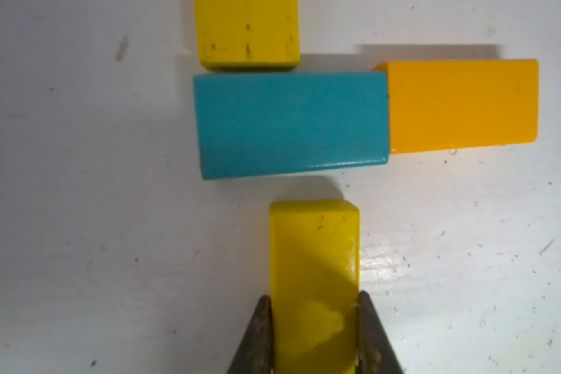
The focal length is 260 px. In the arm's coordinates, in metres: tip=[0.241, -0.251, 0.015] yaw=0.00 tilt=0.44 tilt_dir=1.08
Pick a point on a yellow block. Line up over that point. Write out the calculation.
Yellow block: pixel (312, 229)
Going straight down, the gripper lands at: (307, 306)
Offset right in the picture ≈ 0.000 m
Offset up in the picture ≈ 0.030 m
Picture right, in the arm's axes = (cos(yaw), sin(yaw)) = (cos(0.00), sin(0.00)) = (1.000, 0.000)
Picture up, in the arm's axes = (-sin(yaw), cos(yaw)) = (0.000, 1.000)
Move = offset right × picture right + offset up × picture up = 0.000 × (1.000, 0.000) + 0.030 × (0.000, 1.000) = (0.000, 0.030) m
Target = tip + move = (0.241, -0.251) + (0.000, 0.030) = (0.241, -0.221) m
Length of the move = √(0.000² + 0.030²) = 0.030 m
Already lined up (within 0.02 m)? 0.030 ≥ 0.02, so no
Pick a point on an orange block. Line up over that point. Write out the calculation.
Orange block: pixel (469, 103)
Going straight down, the gripper lands at: (307, 306)
Offset right in the picture ≈ 0.056 m
Offset up in the picture ≈ 0.068 m
Picture right, in the arm's axes = (cos(yaw), sin(yaw)) = (cos(0.00), sin(0.00)) = (1.000, 0.000)
Picture up, in the arm's axes = (-sin(yaw), cos(yaw)) = (0.000, 1.000)
Move = offset right × picture right + offset up × picture up = 0.056 × (1.000, 0.000) + 0.068 × (0.000, 1.000) = (0.056, 0.068) m
Target = tip + move = (0.241, -0.251) + (0.056, 0.068) = (0.297, -0.183) m
Length of the move = √(0.056² + 0.068²) = 0.088 m
Already lined up (within 0.02 m)? 0.088 ≥ 0.02, so no
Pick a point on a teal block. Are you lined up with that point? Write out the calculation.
Teal block: pixel (276, 123)
Going straight down, the gripper lands at: (307, 306)
Offset right in the picture ≈ -0.011 m
Offset up in the picture ≈ 0.061 m
Picture right, in the arm's axes = (cos(yaw), sin(yaw)) = (cos(0.00), sin(0.00)) = (1.000, 0.000)
Picture up, in the arm's axes = (-sin(yaw), cos(yaw)) = (0.000, 1.000)
Move = offset right × picture right + offset up × picture up = -0.011 × (1.000, 0.000) + 0.061 × (0.000, 1.000) = (-0.011, 0.061) m
Target = tip + move = (0.241, -0.251) + (-0.011, 0.061) = (0.230, -0.190) m
Length of the move = √((-0.011)² + 0.061²) = 0.062 m
Lined up (within 0.02 m)? 0.062 ≥ 0.02, so no
